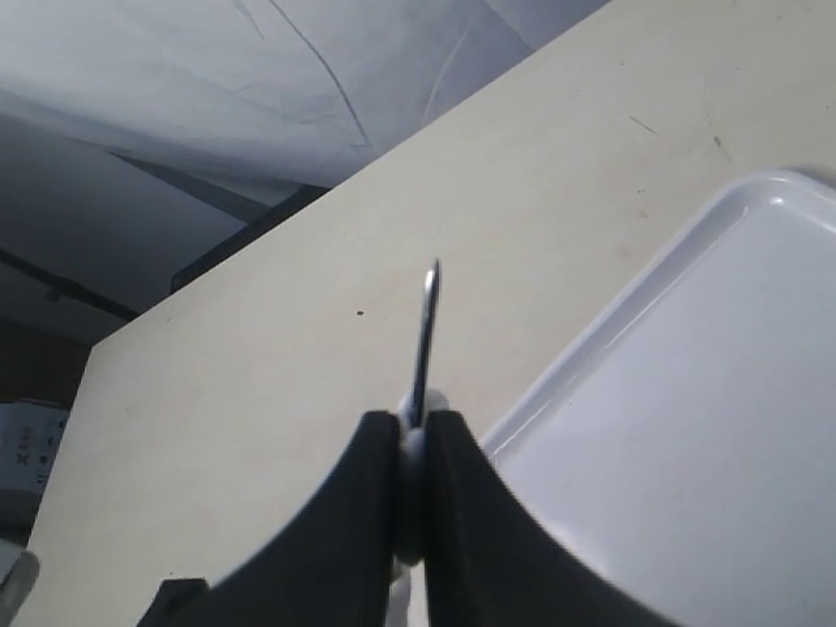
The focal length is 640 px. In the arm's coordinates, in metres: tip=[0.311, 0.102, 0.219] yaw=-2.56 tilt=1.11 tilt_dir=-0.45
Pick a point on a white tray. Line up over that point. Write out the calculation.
White tray: pixel (672, 447)
Spot straight below the gripper: (820, 568)
Error right in the image ≈ -0.052 m
Error up in the image ≈ 0.061 m
Image right, in the arm's axes = (cos(yaw), sin(yaw)) = (cos(-2.56), sin(-2.56)) = (-0.836, -0.549)
Image up, in the arm's axes = (-sin(yaw), cos(yaw)) = (0.549, -0.836)
Move = error right × image right + error up × image up = -0.052 × (-0.836, -0.549) + 0.061 × (0.549, -0.836) = (0.077, -0.022) m
New position = tip + move = (0.311, 0.102) + (0.077, -0.022) = (0.388, 0.080) m
Distance to move = √(0.077² + (-0.022)²) = 0.080 m
Already lined up (within 0.02 m)? 0.080 ≥ 0.02, so no
